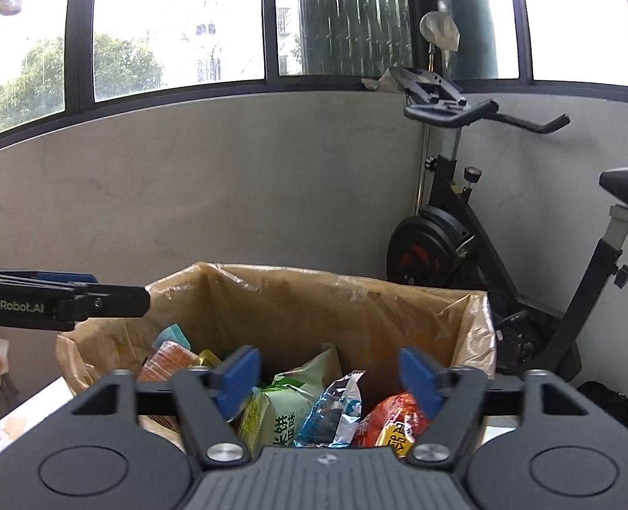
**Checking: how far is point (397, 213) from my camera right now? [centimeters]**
142.0 cm.

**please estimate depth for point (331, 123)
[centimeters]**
120.2 cm.

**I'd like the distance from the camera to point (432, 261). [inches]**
43.6 in.

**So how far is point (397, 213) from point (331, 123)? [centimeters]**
47.0 cm.

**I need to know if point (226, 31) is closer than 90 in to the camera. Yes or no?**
Yes.

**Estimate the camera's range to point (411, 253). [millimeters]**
1217 mm.

